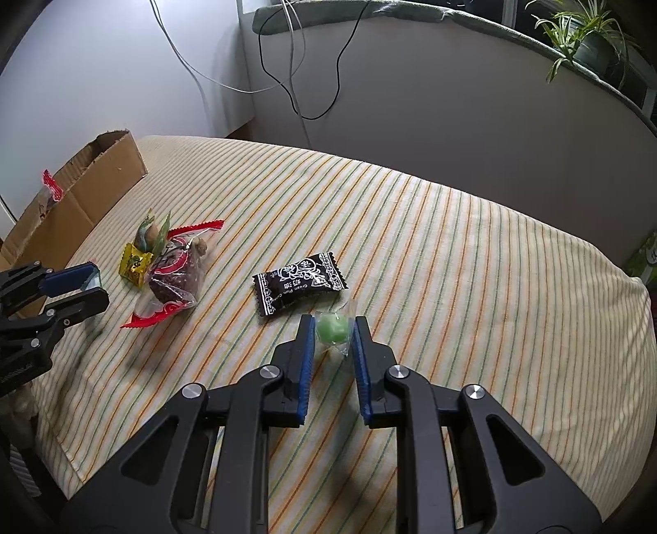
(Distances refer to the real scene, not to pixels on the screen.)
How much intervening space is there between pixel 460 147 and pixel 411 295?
0.451m

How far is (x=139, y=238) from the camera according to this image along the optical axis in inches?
6.10

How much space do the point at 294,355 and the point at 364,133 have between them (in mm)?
547

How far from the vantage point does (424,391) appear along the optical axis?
2.59 inches

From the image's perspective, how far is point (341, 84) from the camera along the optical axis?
448 mm

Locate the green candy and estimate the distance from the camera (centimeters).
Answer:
(334, 328), 12.1 centimeters

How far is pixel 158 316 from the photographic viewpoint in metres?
0.114

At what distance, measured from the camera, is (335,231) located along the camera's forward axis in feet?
0.565

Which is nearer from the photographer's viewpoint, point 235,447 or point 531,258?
point 235,447

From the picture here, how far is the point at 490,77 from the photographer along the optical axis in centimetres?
29.8

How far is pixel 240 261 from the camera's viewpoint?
0.528 ft

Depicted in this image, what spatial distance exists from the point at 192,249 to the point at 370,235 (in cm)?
11.6

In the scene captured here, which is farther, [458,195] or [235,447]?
[458,195]

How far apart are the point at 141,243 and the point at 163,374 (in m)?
0.101

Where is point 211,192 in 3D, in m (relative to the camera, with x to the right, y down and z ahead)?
(-0.107, -0.060, 0.206)

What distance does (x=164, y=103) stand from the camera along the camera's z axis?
351 mm

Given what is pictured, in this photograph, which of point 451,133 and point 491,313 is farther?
point 451,133

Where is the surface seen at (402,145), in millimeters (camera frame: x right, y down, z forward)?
(159, -251, 504)
